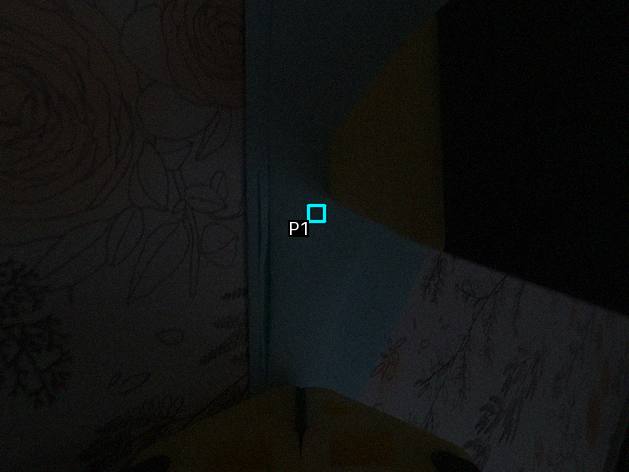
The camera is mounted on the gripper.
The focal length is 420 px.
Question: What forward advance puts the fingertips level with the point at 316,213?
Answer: 25 millimeters

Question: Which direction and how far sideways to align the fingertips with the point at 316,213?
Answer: 4 millimeters right

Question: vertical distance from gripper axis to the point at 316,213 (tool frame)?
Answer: 37 millimeters up

